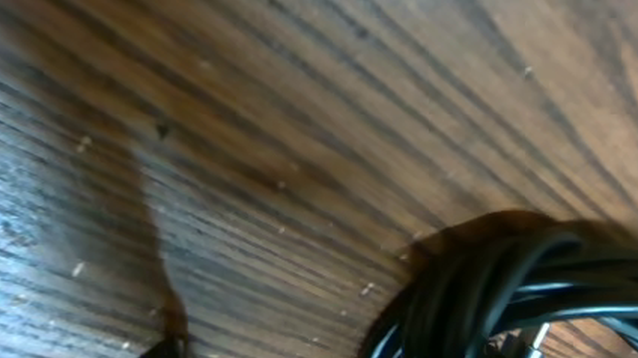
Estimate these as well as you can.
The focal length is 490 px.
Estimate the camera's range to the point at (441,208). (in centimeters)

Approximately 9.4 centimeters

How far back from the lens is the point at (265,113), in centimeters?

Approximately 7.6 centimeters

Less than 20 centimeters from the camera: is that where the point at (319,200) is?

Yes

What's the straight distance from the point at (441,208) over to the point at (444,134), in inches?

Approximately 0.6 inches

